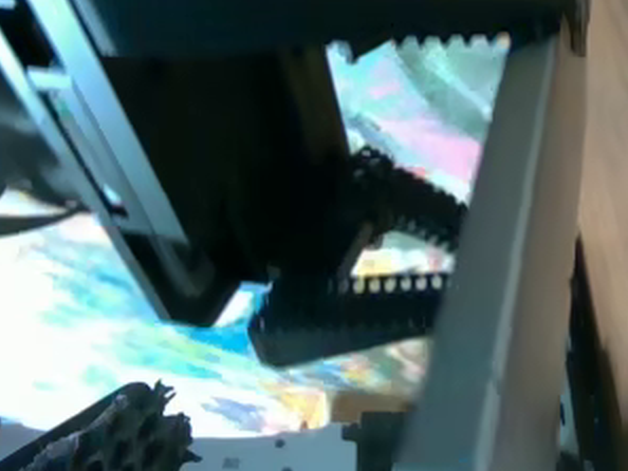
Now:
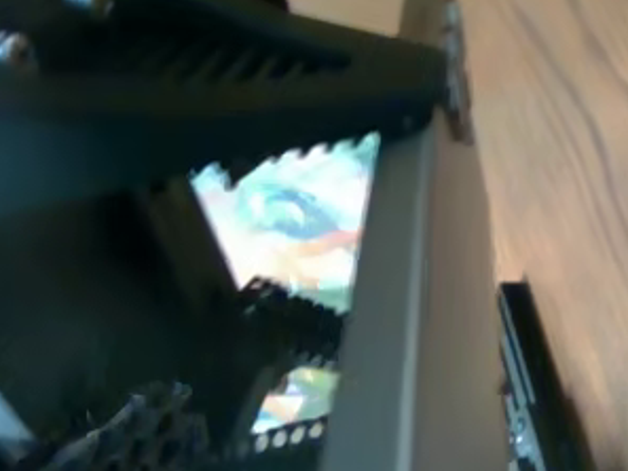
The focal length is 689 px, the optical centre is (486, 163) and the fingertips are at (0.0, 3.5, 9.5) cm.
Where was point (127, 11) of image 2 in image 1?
out of view
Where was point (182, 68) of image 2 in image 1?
out of view
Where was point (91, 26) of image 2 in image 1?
out of view
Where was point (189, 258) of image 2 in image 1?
[315, 120]
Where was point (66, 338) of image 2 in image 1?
[218, 170]
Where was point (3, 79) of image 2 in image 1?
out of view
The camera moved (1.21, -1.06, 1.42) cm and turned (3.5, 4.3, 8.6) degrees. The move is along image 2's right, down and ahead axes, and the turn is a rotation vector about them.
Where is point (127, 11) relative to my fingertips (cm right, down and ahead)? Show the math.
Match in image 1: out of view, so can't triangulate
Depth by eye: about 11.7 cm
Right of the camera = (x - centre x) * depth / focal length = (127 - 486) * 11.7 / 689 = -6.1 cm
Down from the camera = (y - centre y) * depth / focal length = (11 - 163) * 11.7 / 689 = -2.6 cm
From the fingertips = (right, down, depth) - fingertips = (-6.1, -2.6, 11.7) - (0.0, 3.5, 9.5) = (-6.1, -6.1, 2.2) cm
Between the fingers? no
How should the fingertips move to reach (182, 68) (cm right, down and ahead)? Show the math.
Match in image 1: out of view, so can't triangulate
Depth by eye: about 10.9 cm
Right of the camera = (x - centre x) * depth / focal length = (182 - 486) * 10.9 / 689 = -4.8 cm
Down from the camera = (y - centre y) * depth / focal length = (68 - 163) * 10.9 / 689 = -1.5 cm
From the fingertips = (right, down, depth) - fingertips = (-4.8, -1.5, 10.9) - (0.0, 3.5, 9.5) = (-4.8, -5.0, 1.4) cm
Between the fingers? no
